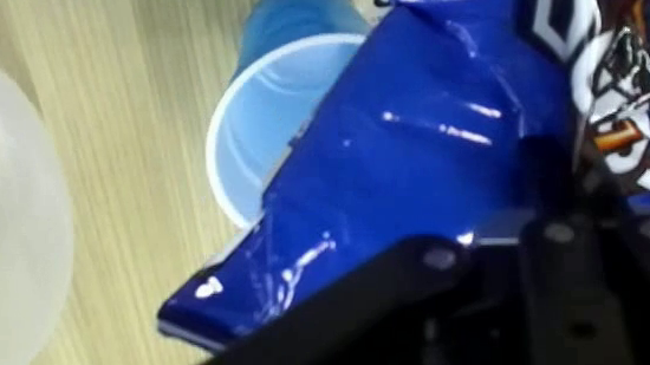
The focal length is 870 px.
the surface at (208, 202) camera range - 469 mm.
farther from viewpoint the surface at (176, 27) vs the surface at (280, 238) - The surface at (176, 27).
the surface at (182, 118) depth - 440 mm.
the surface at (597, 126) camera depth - 145 mm.
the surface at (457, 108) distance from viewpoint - 152 mm.
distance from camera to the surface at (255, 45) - 353 mm.
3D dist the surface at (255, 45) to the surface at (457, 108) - 211 mm.
